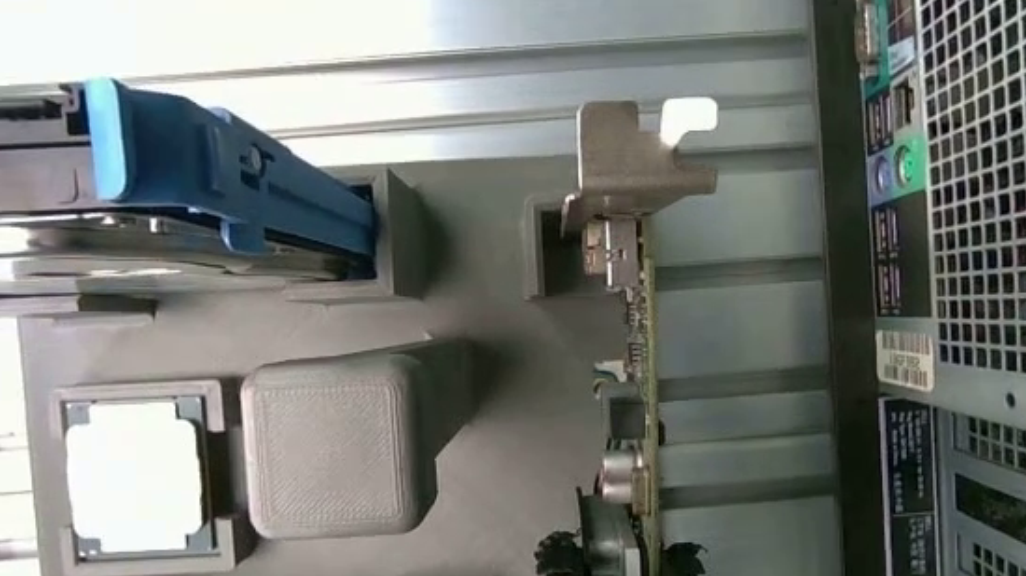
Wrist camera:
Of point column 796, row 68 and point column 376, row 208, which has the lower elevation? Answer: Point column 796, row 68 is lower.
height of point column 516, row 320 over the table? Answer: Its height is 0mm.
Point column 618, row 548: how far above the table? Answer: It's 123mm up.
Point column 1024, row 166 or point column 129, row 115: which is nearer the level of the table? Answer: Point column 1024, row 166 is lower.
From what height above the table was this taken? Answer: The camera is at 261mm.
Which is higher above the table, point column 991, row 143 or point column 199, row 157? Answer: Point column 199, row 157 is higher.
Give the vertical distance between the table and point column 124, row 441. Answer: It's 17mm up.
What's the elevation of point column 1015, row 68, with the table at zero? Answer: It's 94mm up.
